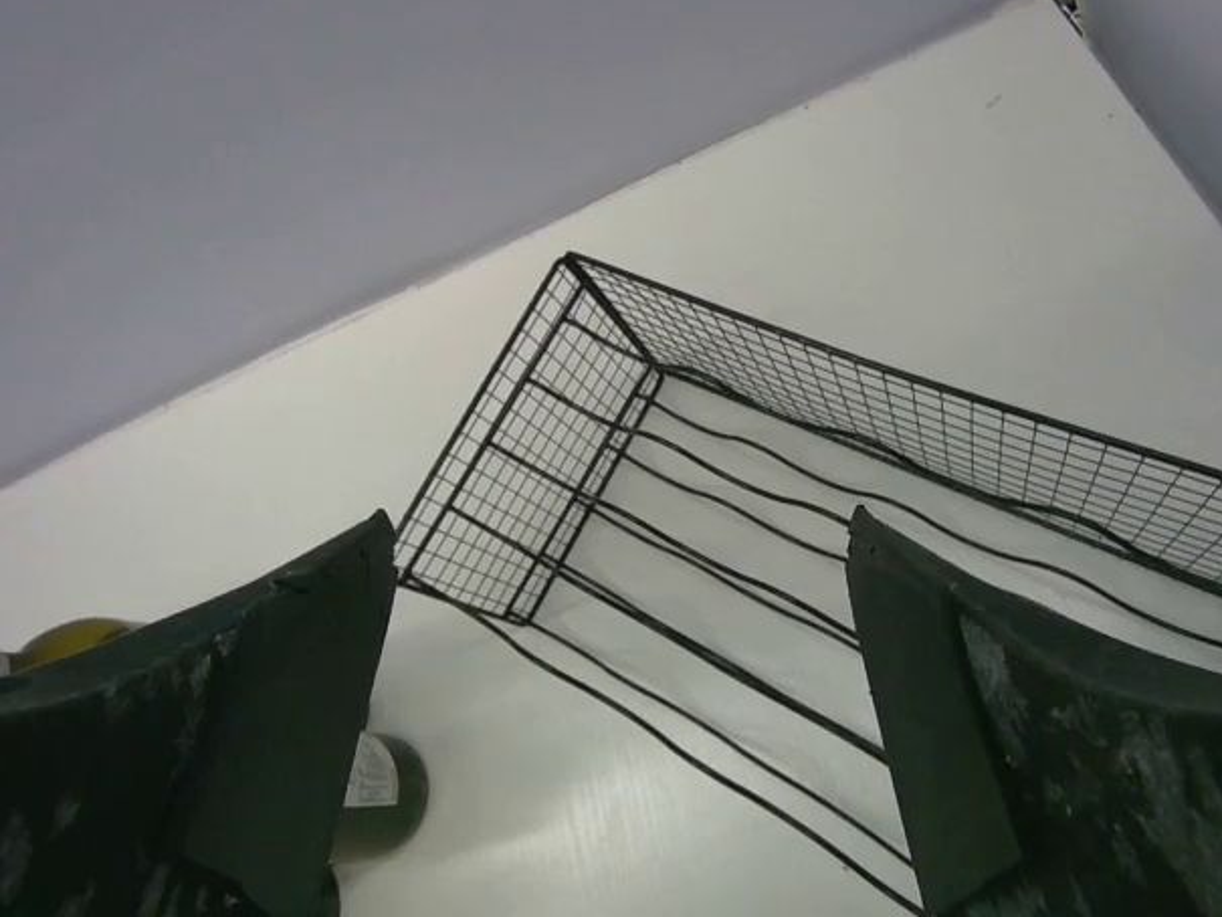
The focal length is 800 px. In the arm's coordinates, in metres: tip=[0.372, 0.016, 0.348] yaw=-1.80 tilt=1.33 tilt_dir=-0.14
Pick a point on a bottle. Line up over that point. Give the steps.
Bottle: pixel (388, 790)
Where the gripper would land: (866, 715)
Gap right in the image ≈ -0.272 m
Gap up in the image ≈ -0.034 m
Image right, in the arm's axes = (cos(yaw), sin(yaw)) = (cos(-1.80), sin(-1.80)) = (-0.227, -0.974)
Image up, in the arm's axes = (-sin(yaw), cos(yaw)) = (0.974, -0.227)
Move = gap right * image right + gap up * image up = -0.272 * (-0.227, -0.974) + (-0.034) * (0.974, -0.227) = (0.029, 0.273) m
Goal = tip + move = (0.372, 0.016) + (0.029, 0.273) = (0.401, 0.289) m
Length of the move = sqrt(0.029^2 + 0.273^2) = 0.275 m
Already lined up (within 0.02 m)? 0.275 >= 0.02, so no
